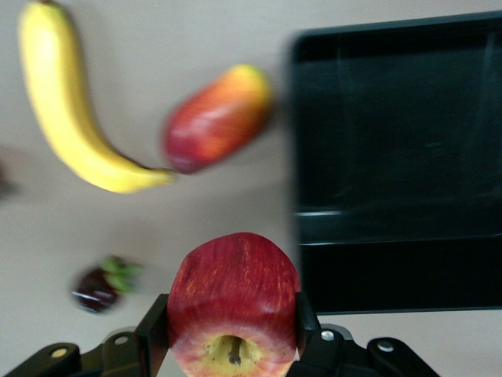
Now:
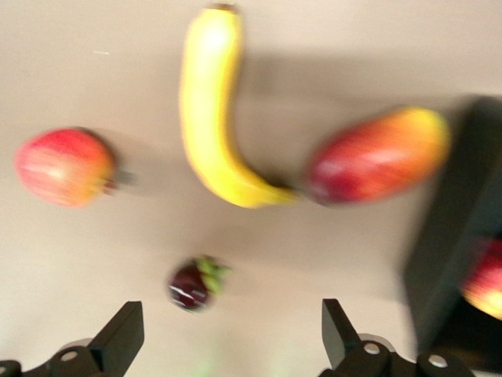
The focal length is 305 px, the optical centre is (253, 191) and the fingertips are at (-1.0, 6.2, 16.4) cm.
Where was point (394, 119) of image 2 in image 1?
[221, 78]
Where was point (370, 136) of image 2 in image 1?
[202, 96]
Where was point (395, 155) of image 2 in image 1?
[224, 108]
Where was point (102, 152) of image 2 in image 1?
out of view
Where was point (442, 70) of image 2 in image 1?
[259, 29]
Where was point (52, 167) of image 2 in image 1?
out of view
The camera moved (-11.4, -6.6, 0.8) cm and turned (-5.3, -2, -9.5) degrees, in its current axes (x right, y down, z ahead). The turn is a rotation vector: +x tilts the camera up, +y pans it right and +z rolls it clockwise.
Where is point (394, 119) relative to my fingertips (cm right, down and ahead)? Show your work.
Match in image 1: (221, 78)
Lens distortion: small
With the camera's turn undone = (221, 78) rotated by (5.3, 2, 9.5) degrees = (253, 42)
Parallax in x = 253 − 394 = -141 px
Pixels from centre = 253 − 253 = 0 px
Depth = (focal length × move right − pixels from centre × move ahead) ÷ parallax = (305 × (-11.4) − 0 × 0.8) ÷ (-141) = (-3477 − 0) ÷ (-141) = -3477 ÷ (-141) = 24.7 cm
Right of the camera = (x − centre x) × depth ÷ focal length = (394 − 253) × 24.7 ÷ 305 = 11.4 cm
Down from the camera = (y − centre y) × depth ÷ focal length = (119 − 191) × 24.7 ÷ 305 = -5.8 cm
From the fingertips = (right, down, depth) − fingertips = (11.4, -5.8, 24.7) − (-1.0, 6.2, 16.4) = (12.4, -12.0, 8.3) cm
Between the fingers? no
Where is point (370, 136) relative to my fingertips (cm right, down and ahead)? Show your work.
Match in image 1: (202, 96)
Lens distortion: small
With the camera's turn undone = (202, 96) rotated by (5.3, 2, 9.5) degrees = (230, 58)
Parallax in x = 230 − 370 = -140 px
Pixels from centre = 230 − 253 = -23 px
Depth = (focal length × move right − pixels from centre × move ahead) ÷ parallax = (305 × (-11.4) − (-23) × 0.8) ÷ (-140) = (-3477 − (-18.4)) ÷ (-140) = -3458.6 ÷ (-140) = 24.7 cm
Right of the camera = (x − centre x) × depth ÷ focal length = (370 − 253) × 24.7 ÷ 305 = 9.5 cm
Down from the camera = (y − centre y) × depth ÷ focal length = (136 − 191) × 24.7 ÷ 305 = -4.5 cm
From the fingertips = (right, down, depth) − fingertips = (9.5, -4.5, 24.7) − (-1.0, 6.2, 16.4) = (10.5, -10.7, 8.3) cm
Between the fingers? no
